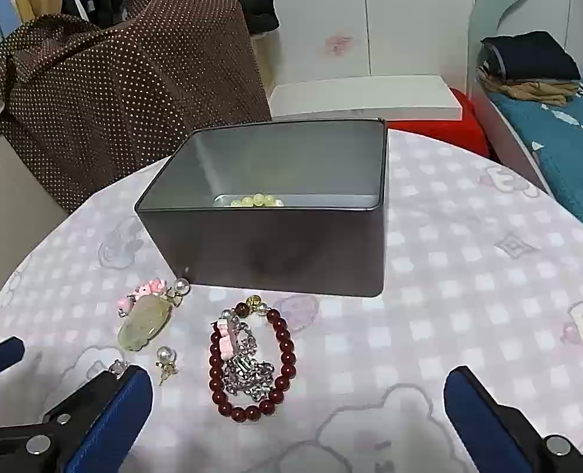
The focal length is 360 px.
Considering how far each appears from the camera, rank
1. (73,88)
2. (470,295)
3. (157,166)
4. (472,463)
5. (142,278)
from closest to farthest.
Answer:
(472,463) < (470,295) < (142,278) < (157,166) < (73,88)

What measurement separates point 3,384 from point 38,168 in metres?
0.758

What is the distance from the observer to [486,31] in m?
0.999

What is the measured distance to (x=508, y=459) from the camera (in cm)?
6.0

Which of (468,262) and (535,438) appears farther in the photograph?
(468,262)

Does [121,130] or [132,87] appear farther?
[121,130]

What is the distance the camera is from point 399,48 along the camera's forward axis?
3.800ft

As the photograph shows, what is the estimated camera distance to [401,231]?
0.242m

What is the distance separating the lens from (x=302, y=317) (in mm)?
208

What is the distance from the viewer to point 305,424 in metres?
0.162

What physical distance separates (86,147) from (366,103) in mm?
816

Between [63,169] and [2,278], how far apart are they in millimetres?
312

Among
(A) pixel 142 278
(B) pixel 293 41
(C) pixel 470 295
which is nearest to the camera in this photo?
(C) pixel 470 295

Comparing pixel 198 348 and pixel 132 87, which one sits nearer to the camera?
pixel 198 348

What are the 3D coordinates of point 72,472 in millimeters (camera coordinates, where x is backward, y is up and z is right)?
(-52, -47, -46)

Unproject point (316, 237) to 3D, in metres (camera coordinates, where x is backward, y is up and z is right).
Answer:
(-0.183, -0.001, 0.012)

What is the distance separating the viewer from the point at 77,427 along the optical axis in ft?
0.212

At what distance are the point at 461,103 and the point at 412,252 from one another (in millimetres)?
1157

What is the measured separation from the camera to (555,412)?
133mm

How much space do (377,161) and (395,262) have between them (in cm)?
7.3

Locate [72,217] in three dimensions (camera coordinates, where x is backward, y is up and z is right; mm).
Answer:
(-345, 26, -239)

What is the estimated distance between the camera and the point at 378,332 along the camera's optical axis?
192 millimetres

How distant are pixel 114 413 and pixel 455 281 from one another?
0.195 m
